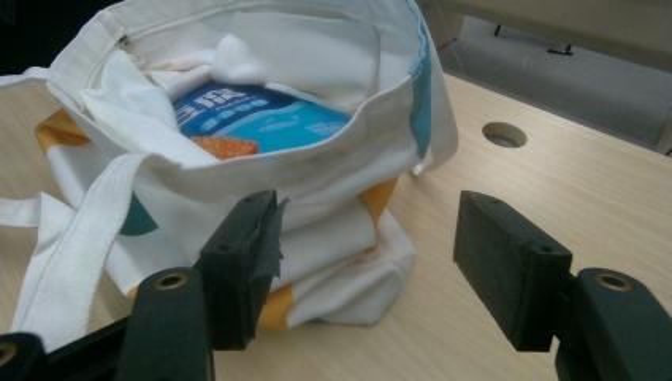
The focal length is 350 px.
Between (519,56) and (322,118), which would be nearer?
(322,118)

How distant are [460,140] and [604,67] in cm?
230.7

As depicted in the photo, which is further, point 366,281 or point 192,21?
point 192,21

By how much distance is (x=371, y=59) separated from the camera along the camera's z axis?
27.5cm

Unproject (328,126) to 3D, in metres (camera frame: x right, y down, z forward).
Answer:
(-0.005, -0.045, 0.244)

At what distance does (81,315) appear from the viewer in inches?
4.22

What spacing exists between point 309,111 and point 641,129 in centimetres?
200.4

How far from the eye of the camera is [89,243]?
117 mm

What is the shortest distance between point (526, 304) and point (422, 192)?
0.860 feet

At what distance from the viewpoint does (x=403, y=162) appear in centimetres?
17.9

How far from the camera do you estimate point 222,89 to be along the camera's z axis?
1.033 ft

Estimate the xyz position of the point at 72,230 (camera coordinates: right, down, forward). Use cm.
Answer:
(-9.3, 1.4, 12.0)

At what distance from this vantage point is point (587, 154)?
377mm

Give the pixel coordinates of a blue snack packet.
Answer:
(255, 119)

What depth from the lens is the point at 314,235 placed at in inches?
7.66

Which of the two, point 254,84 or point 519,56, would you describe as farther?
point 519,56

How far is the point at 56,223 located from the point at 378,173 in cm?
19.9

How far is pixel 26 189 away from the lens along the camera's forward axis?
0.33 meters
